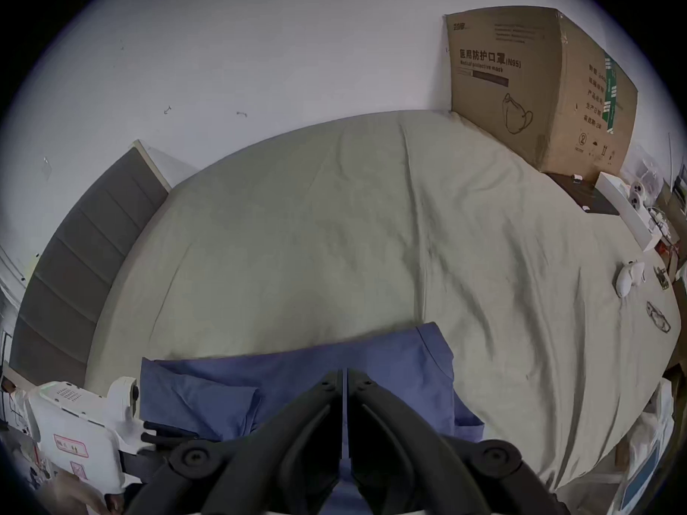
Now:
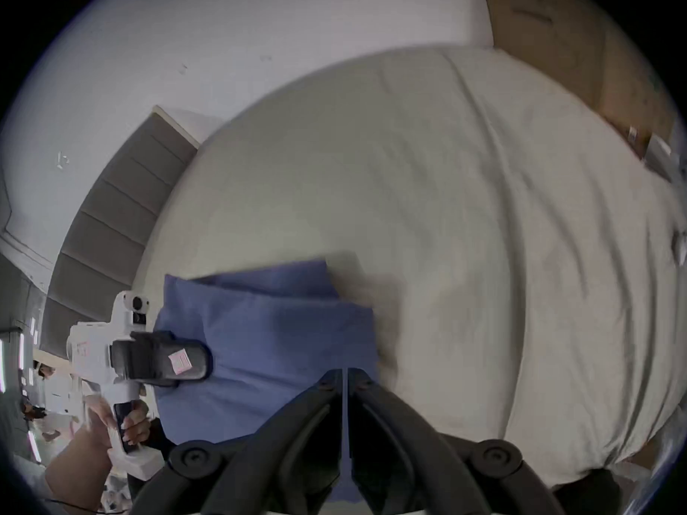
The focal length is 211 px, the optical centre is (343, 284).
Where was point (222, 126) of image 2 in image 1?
[194, 173]
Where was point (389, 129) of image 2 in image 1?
[332, 214]
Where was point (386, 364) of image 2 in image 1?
hidden
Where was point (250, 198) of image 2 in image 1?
[211, 266]
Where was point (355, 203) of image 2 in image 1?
[295, 288]
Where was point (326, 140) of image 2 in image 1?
[279, 219]
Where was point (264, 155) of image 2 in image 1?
[226, 223]
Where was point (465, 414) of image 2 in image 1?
hidden
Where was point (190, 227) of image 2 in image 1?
[156, 280]
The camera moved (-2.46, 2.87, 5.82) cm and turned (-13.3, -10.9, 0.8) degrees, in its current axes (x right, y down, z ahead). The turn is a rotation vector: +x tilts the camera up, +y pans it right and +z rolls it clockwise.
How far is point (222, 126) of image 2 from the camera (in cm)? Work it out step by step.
Same point in image 1: (194, 173)
Lens distortion: too large to triangulate
Estimated depth ≈ 75.4 cm
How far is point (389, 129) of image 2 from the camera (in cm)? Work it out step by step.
Same point in image 1: (332, 214)
Lens distortion: too large to triangulate
Estimated depth ≈ 24.7 cm
